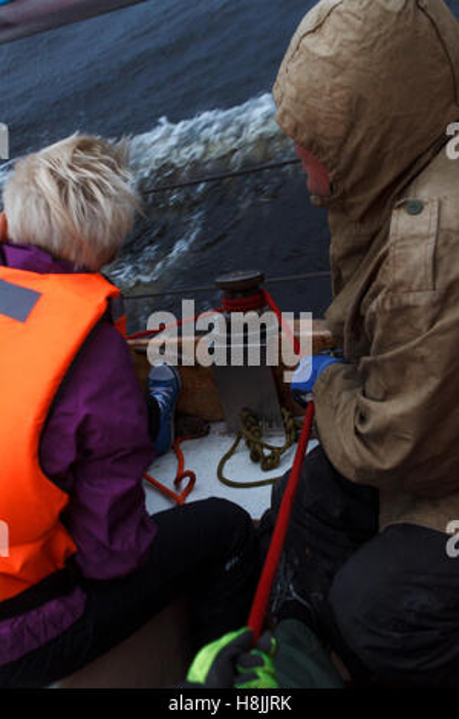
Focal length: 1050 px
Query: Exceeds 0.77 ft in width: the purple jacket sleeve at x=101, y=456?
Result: nope
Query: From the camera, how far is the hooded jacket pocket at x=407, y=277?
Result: about 5.0 ft
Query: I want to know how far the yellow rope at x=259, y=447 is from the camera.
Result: about 7.5 ft
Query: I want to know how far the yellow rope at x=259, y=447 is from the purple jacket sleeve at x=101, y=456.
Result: about 2.3 ft
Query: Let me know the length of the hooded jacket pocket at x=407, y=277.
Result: about 0.7 ft
